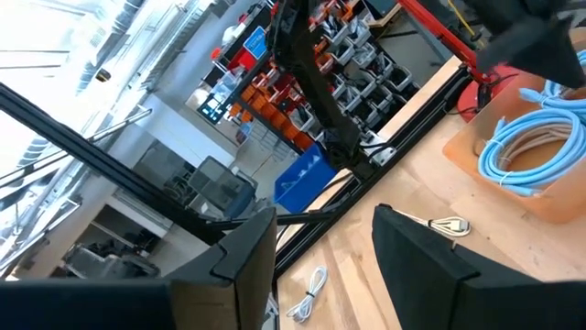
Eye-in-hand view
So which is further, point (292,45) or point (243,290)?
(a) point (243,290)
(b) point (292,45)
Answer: b
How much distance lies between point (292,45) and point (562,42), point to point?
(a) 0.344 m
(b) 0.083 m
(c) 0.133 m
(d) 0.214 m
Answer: a
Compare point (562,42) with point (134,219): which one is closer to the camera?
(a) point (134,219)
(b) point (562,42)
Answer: b
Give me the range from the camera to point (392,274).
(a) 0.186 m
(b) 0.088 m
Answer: b
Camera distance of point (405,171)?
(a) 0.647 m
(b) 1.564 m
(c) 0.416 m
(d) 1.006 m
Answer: a
